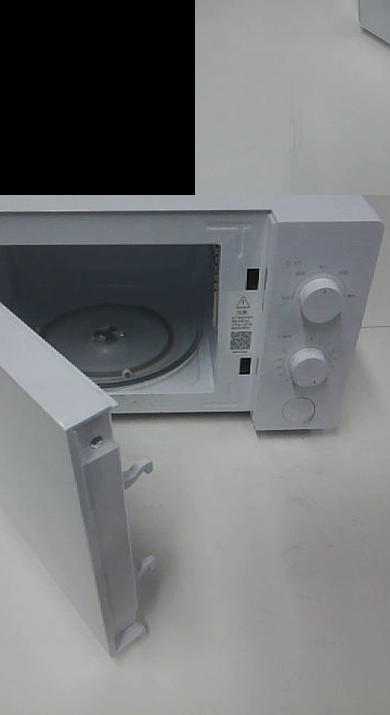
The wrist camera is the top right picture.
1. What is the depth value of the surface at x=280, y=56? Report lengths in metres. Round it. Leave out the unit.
0.45
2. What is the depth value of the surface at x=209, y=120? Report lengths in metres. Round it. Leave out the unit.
0.40
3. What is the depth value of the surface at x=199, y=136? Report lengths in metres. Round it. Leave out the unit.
0.39
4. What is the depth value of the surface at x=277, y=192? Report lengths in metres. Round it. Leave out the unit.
0.35
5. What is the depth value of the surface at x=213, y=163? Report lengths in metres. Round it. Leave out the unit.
0.37
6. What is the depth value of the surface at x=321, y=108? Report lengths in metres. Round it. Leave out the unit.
0.40
